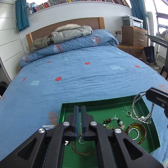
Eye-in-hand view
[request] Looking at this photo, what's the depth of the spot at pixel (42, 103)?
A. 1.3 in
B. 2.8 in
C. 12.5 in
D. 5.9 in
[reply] C
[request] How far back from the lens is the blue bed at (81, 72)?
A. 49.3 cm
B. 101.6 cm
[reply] A
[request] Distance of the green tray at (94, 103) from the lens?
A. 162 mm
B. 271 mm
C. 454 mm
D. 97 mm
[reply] B
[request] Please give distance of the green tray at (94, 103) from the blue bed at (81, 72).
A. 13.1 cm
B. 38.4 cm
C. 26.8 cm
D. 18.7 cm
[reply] C
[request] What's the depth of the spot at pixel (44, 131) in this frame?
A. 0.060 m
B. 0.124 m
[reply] A
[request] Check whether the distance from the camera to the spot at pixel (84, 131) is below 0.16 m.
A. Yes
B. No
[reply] A
